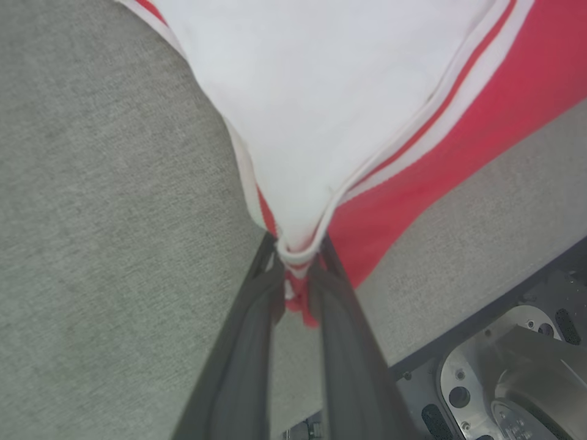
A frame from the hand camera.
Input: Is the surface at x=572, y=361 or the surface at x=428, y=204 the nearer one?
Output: The surface at x=428, y=204.
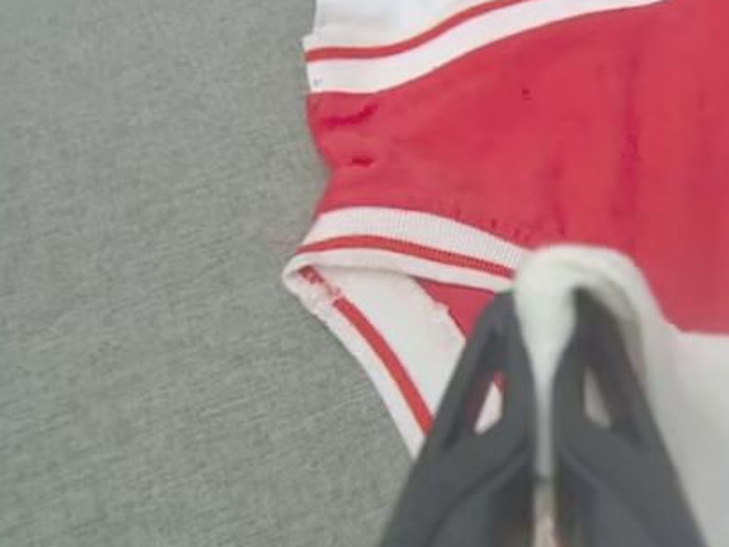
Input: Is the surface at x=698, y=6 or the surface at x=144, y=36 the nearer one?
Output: The surface at x=698, y=6.
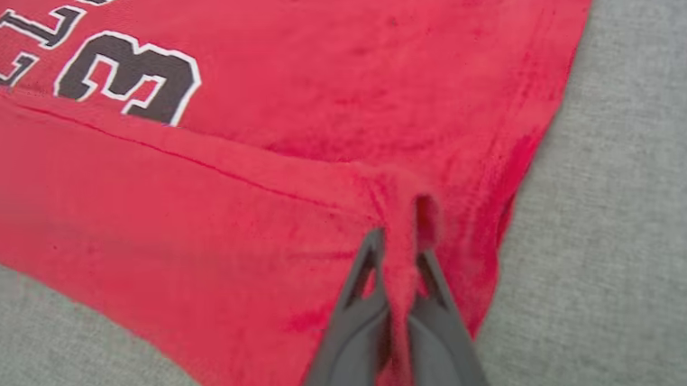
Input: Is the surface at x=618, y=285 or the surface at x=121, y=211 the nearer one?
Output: The surface at x=618, y=285.
